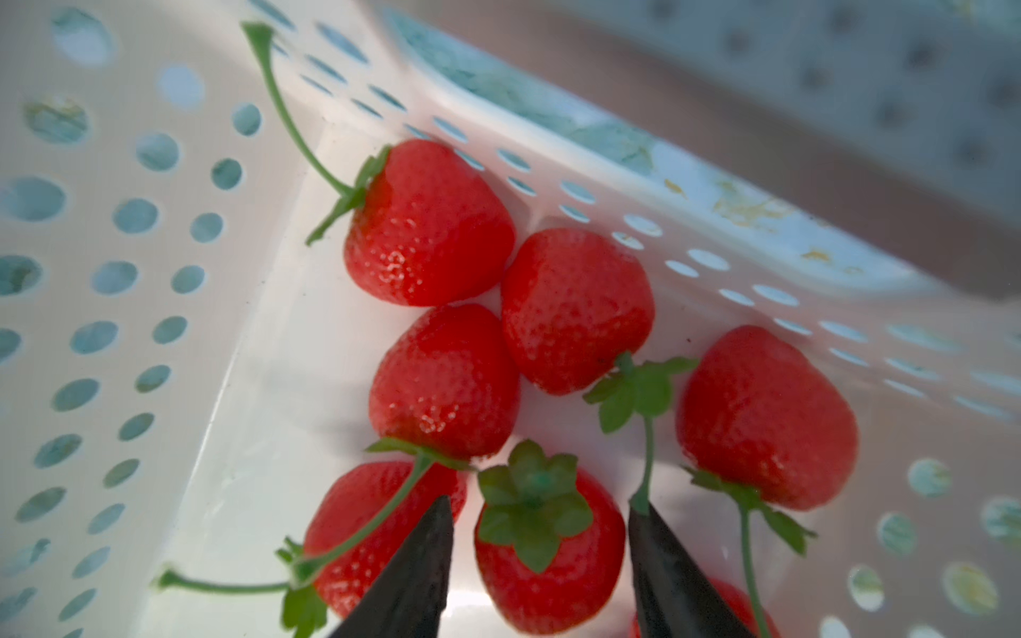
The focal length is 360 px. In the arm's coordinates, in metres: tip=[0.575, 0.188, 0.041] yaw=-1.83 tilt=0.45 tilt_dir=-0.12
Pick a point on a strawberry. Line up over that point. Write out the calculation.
Strawberry: pixel (553, 574)
Where the gripper would land: (532, 515)
Offset right in the picture ≈ 0.005 m
Offset up in the picture ≈ -0.005 m
Picture right, in the arm's axes = (cos(yaw), sin(yaw)) = (cos(-1.83), sin(-1.83)) = (-0.256, -0.967)
Picture up, in the arm's axes = (-sin(yaw), cos(yaw)) = (0.967, -0.256)
Move = offset right × picture right + offset up × picture up = 0.005 × (-0.256, -0.967) + (-0.005) × (0.967, -0.256) = (-0.006, -0.004) m
Target = tip + move = (0.575, 0.188) + (-0.006, -0.004) = (0.569, 0.184) m
Distance to move = √((-0.006)² + (-0.004)²) = 0.007 m
Lined up before moving (within 0.02 m)? 0.007 < 0.02, so yes
